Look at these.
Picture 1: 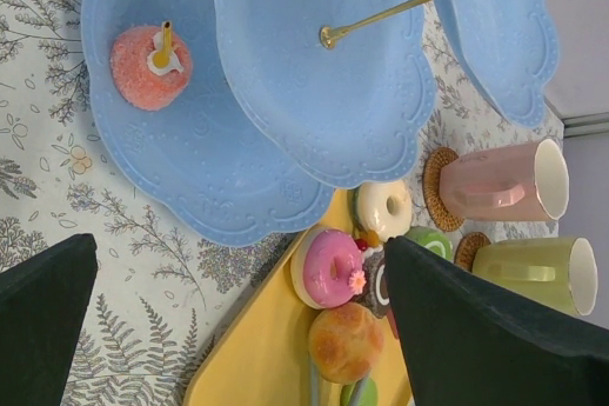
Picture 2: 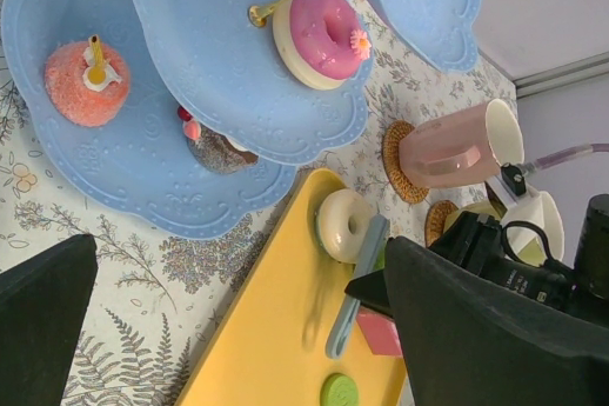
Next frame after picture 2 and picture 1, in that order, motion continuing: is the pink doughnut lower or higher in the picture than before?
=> Lower.
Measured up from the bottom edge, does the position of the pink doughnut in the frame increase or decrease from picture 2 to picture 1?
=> Decrease.
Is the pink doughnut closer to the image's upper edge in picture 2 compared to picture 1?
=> Yes.
